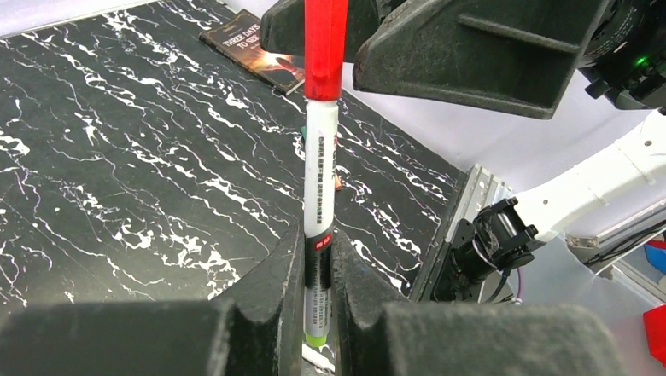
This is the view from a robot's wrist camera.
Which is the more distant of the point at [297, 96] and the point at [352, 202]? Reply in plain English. The point at [297, 96] is further away.
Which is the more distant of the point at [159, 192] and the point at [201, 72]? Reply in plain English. The point at [201, 72] is further away.
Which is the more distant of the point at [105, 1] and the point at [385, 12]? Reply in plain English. The point at [105, 1] is further away.
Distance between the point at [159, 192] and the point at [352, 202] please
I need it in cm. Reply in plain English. Just about 28.7 cm.
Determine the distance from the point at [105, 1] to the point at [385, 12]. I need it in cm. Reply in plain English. roughly 70.4 cm
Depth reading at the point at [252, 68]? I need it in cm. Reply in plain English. That's 70.2 cm.
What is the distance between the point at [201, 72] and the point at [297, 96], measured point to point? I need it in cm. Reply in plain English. Roughly 18.0 cm in a straight line.
